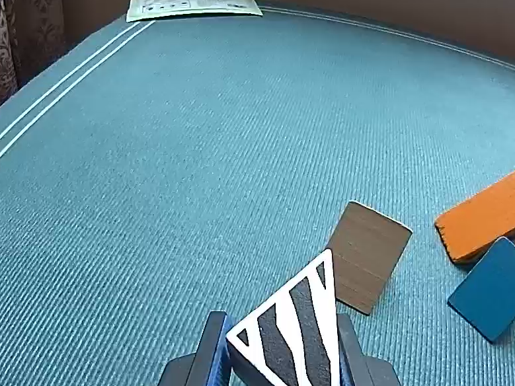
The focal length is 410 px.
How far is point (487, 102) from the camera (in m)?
0.32
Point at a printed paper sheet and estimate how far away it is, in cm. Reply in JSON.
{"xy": [193, 0], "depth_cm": 40.9}
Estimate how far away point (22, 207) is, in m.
0.18
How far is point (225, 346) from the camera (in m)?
0.10
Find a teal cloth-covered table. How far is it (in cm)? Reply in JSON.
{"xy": [143, 180], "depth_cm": 20.3}
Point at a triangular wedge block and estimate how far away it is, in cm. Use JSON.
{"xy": [295, 354], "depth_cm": 9.8}
